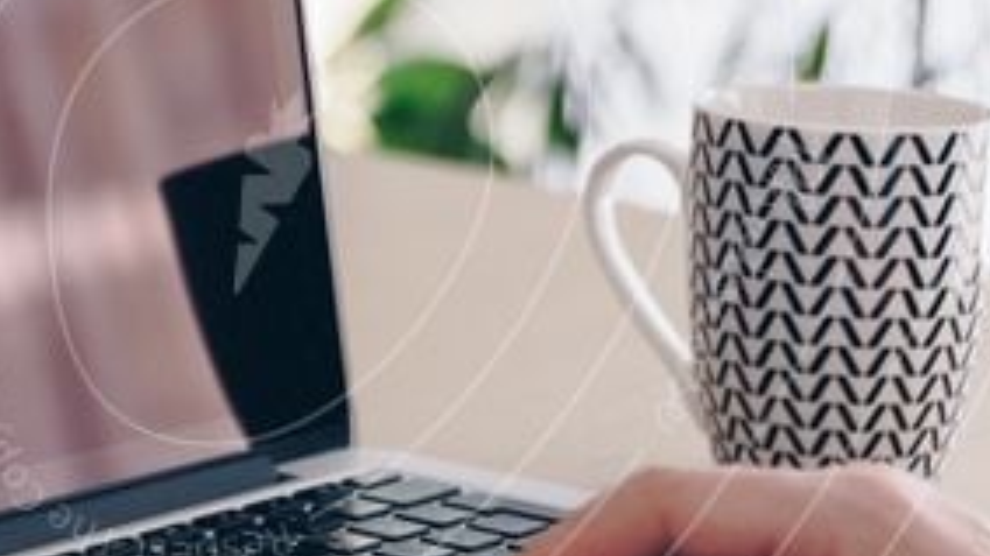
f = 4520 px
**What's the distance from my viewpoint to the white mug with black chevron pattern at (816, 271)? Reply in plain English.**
Relative to the camera, the white mug with black chevron pattern at (816, 271) sits at a depth of 1176 mm.

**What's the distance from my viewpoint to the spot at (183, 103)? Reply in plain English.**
Relative to the camera, the spot at (183, 103) sits at a depth of 1238 mm.

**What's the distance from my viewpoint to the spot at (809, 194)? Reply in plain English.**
Relative to the camera, the spot at (809, 194) sits at a depth of 1172 mm.

